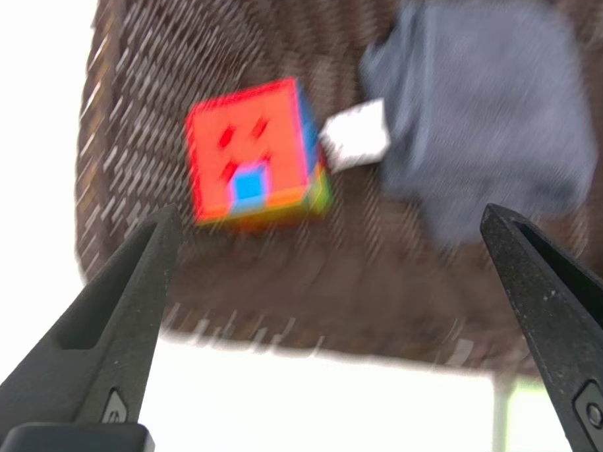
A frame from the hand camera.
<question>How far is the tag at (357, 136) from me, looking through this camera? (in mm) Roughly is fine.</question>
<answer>231 millimeters.</answer>
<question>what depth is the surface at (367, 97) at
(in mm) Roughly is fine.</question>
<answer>247 millimeters.</answer>
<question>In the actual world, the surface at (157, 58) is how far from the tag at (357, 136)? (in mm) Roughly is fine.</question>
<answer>113 millimeters.</answer>
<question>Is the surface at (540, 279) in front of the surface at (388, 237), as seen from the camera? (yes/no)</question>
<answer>Yes.</answer>
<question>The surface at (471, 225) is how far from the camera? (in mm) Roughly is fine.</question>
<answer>230 millimeters.</answer>
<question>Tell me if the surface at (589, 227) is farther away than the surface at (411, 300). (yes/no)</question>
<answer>Yes.</answer>
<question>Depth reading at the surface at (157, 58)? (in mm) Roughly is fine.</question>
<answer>224 millimeters.</answer>
